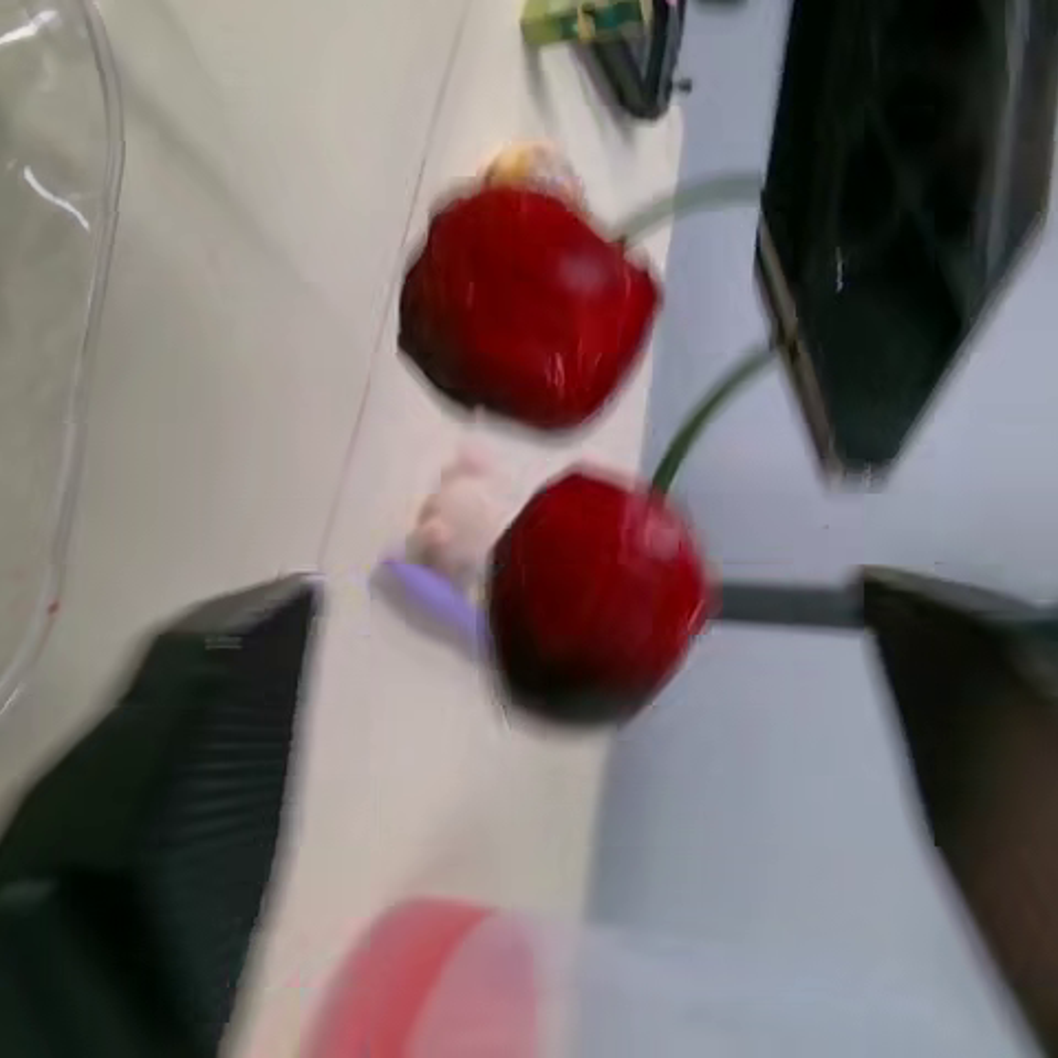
I want to know how far the red cherry at <602, 596> is from the camera. Give it in centimetres. Digits only. -> 8.4
How broad is the red cherry at <602, 596>? Give it in centimetres. Digits only. -> 2.2
